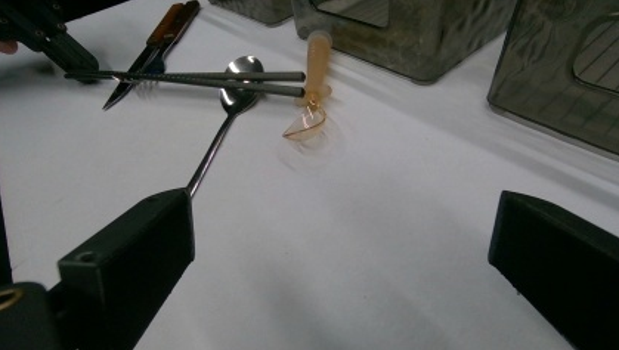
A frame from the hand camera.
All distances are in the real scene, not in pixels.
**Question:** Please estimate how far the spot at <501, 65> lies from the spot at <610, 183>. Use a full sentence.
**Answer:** The spot at <610, 183> lies at a distance from the spot at <501, 65> of about 7.8cm.

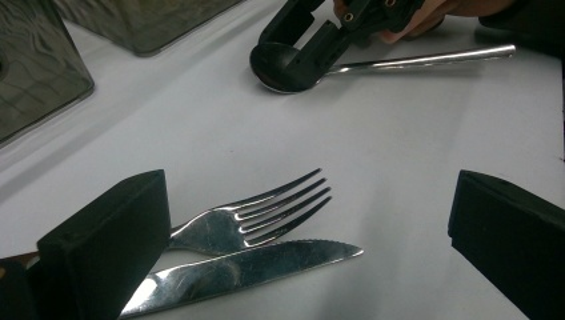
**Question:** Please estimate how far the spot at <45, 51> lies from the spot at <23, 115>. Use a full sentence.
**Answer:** The spot at <23, 115> lies at a distance from the spot at <45, 51> of about 3.6cm.

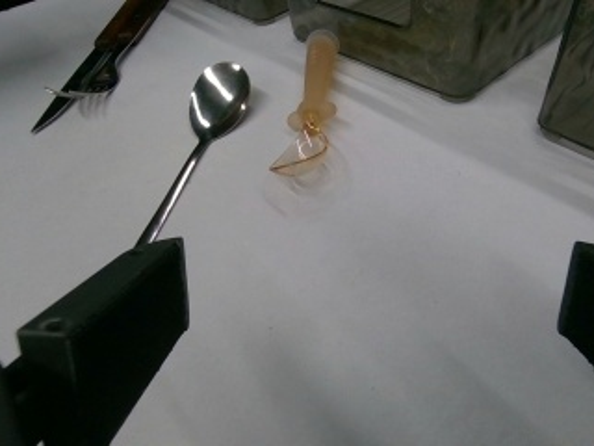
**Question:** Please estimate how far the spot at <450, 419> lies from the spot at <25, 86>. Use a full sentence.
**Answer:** The spot at <25, 86> lies at a distance from the spot at <450, 419> of about 36.8cm.

